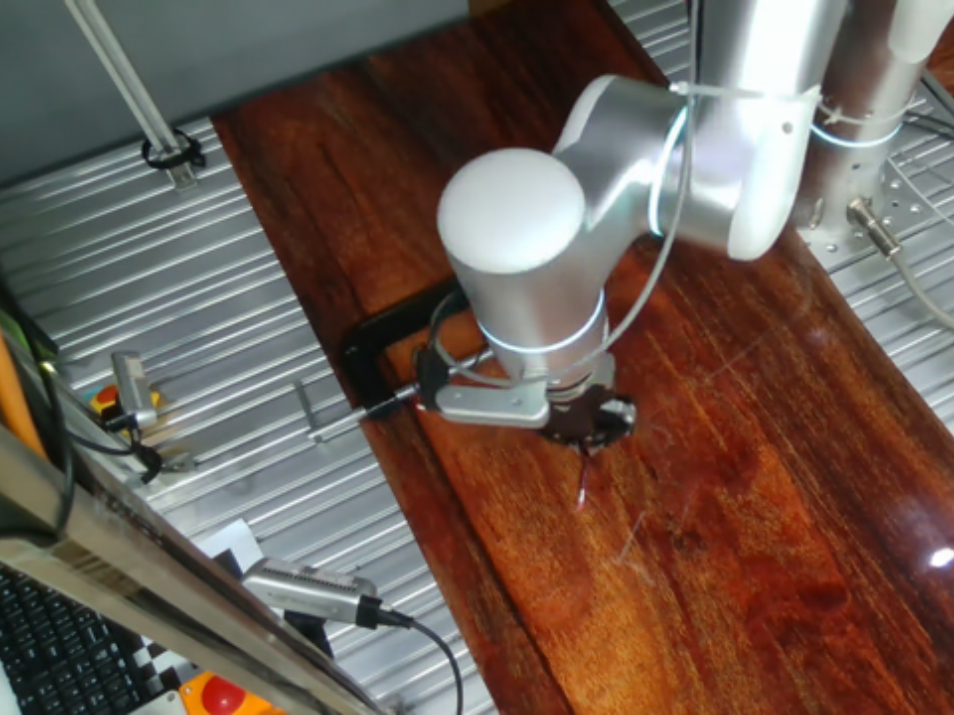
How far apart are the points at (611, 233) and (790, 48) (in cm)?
16.5
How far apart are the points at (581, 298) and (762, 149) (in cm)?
15.7
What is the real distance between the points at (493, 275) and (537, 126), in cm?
9.6
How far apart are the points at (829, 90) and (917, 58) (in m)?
0.099
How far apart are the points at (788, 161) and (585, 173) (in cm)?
13.7
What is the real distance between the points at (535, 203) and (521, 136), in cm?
5.0
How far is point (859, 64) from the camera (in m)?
0.978
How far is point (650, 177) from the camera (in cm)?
62.0
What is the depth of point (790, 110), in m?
0.599
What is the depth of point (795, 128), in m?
0.605
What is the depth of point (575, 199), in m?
0.561
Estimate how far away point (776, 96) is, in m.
0.595
